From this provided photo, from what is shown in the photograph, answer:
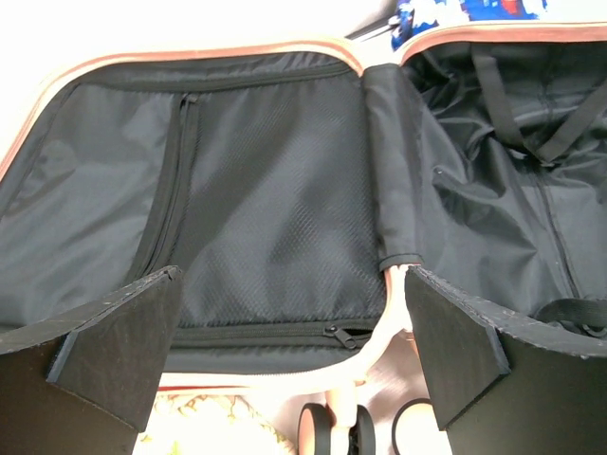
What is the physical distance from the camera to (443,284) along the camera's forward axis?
0.116 meters

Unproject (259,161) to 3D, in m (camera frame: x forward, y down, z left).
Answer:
(0.388, -0.074, 0.049)

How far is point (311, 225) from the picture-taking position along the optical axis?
1.086 ft

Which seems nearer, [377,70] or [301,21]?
[377,70]

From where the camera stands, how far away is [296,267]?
1.020ft

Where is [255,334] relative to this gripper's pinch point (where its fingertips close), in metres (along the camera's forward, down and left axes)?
(0.136, 0.062, 0.033)

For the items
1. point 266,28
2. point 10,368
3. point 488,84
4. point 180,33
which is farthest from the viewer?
point 266,28

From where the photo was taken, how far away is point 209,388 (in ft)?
0.800

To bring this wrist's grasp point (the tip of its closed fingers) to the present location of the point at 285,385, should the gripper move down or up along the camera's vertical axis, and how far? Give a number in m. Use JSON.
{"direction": "down", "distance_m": 0.081}

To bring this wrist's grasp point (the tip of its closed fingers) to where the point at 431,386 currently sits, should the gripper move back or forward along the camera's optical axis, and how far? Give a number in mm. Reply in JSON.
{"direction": "back", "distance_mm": 29}

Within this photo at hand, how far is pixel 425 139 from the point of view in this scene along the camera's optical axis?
17.08 inches

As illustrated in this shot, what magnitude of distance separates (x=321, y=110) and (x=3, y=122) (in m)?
0.395

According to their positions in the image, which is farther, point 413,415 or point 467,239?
point 467,239

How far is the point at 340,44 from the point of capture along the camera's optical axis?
0.439 metres

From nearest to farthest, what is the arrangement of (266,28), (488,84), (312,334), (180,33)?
(312,334)
(488,84)
(180,33)
(266,28)

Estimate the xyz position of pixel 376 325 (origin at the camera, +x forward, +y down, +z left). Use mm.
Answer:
(269, 67, -50)

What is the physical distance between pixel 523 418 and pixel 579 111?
49.4 cm

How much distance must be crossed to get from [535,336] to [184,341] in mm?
264

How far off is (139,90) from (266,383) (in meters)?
0.392

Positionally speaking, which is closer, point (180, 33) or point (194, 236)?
point (194, 236)

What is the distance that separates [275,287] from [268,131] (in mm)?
187

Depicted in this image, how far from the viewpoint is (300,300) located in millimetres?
295

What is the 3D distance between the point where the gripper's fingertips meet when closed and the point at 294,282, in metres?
0.157

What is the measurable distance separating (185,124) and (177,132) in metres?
0.013

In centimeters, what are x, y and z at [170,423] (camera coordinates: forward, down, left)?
(30.2, 15.6, 11.2)

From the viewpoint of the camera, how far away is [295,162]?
37.6cm

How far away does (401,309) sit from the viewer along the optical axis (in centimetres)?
26.0
